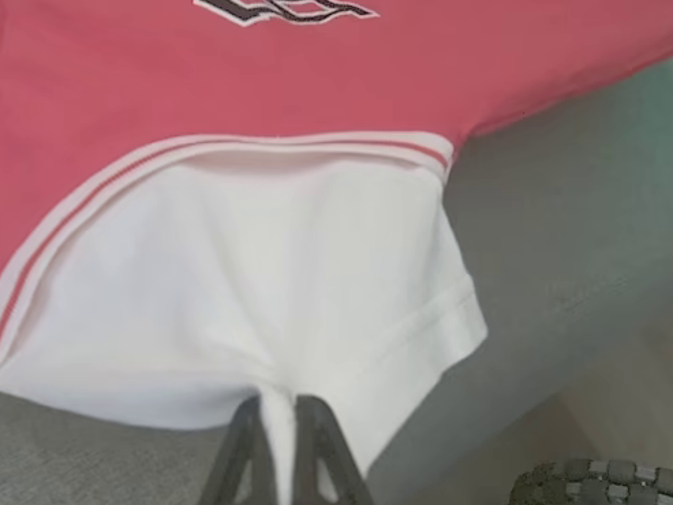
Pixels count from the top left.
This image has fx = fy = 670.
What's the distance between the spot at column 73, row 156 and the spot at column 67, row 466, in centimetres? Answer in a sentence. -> The 3D distance between the spot at column 73, row 156 and the spot at column 67, row 466 comes to 9.1 centimetres.
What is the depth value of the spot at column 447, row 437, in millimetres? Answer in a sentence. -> Relative to the camera, the spot at column 447, row 437 sits at a depth of 282 millimetres.
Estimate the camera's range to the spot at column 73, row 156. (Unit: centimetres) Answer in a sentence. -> Measured from the camera, the spot at column 73, row 156 is 19.5 centimetres away.
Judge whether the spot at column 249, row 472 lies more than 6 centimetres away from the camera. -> yes
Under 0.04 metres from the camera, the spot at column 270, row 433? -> no
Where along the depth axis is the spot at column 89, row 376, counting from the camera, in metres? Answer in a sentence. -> From the viewpoint of this photo, the spot at column 89, row 376 is 0.134 metres away.
